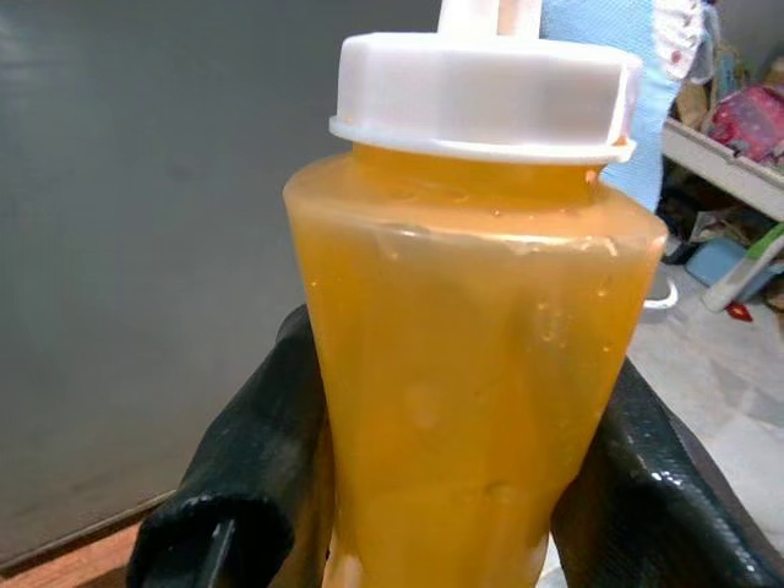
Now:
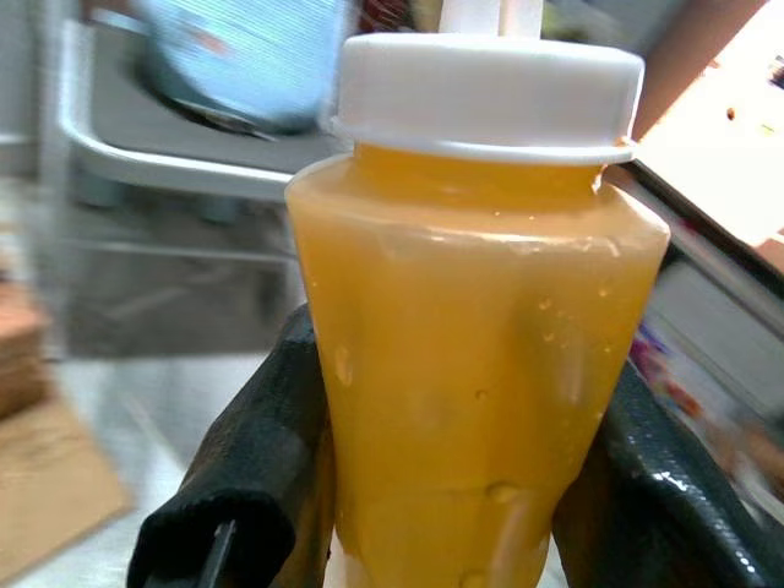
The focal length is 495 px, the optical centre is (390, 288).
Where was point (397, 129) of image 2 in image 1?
moved
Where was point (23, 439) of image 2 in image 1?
hidden
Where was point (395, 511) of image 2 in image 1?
moved
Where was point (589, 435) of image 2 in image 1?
on the gripper
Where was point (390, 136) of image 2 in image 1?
moved
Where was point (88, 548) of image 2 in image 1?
out of view
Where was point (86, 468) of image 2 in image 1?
hidden
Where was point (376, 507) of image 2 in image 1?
moved
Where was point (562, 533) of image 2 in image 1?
on the gripper
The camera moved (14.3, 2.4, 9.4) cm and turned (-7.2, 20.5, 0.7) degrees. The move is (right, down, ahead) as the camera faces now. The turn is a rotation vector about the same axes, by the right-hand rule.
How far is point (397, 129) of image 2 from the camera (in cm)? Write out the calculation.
Match in image 1: it moved, so can't triangulate
Depth by eye ≈ 5.8 cm
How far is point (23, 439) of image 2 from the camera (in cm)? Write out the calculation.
Match in image 1: hidden, so can't triangulate
Depth by eye ≈ 76.1 cm
